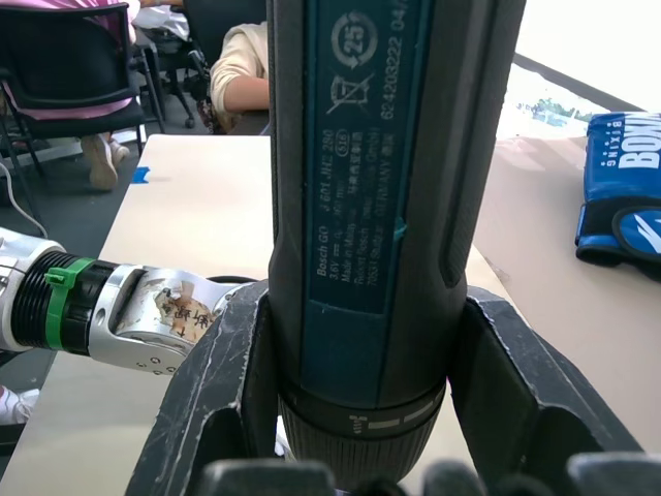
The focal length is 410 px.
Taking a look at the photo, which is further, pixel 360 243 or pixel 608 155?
pixel 608 155

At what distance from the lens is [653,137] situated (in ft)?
1.610

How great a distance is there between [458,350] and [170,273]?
0.612 ft

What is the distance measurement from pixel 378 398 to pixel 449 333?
0.018 metres

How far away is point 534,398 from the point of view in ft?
0.187

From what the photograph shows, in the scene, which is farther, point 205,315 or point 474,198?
point 205,315

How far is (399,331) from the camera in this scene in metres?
0.067

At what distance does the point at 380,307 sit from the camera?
6.4 centimetres

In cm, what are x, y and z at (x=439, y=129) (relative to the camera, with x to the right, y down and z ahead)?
(1.5, -1.6, 5.5)

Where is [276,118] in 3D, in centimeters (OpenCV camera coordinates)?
(-0.8, -1.9, 6.1)

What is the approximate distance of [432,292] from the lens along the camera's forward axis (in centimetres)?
6.5

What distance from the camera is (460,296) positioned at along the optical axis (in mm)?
71

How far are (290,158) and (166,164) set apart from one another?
0.512 m

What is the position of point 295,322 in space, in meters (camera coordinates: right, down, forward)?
(-0.006, 0.014, 0.070)

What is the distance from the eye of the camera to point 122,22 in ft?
4.464

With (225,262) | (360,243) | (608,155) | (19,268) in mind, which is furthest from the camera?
(608,155)

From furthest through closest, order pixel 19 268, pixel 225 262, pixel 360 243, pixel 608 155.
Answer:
1. pixel 608 155
2. pixel 225 262
3. pixel 19 268
4. pixel 360 243

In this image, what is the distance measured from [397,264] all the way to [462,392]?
0.035 meters

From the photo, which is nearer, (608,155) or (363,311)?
(363,311)

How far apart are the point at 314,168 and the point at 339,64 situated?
1.5cm

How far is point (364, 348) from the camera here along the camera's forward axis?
0.224ft

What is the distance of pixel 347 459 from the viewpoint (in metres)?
0.080

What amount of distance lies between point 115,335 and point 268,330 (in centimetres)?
16.8
